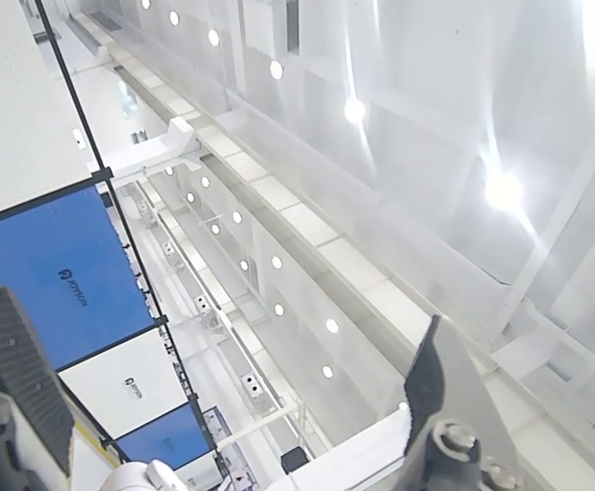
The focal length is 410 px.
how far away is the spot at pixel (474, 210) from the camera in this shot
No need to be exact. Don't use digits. Five hundred thirty-four centimetres.
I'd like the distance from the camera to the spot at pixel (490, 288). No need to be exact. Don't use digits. Five hundred forty centimetres.
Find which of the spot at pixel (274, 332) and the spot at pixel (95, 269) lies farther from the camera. The spot at pixel (274, 332).
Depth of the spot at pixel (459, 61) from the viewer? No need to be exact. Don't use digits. Four hundred eighty-four centimetres.
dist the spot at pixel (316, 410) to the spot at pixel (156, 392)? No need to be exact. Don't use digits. Three hundred seventy-two centimetres.
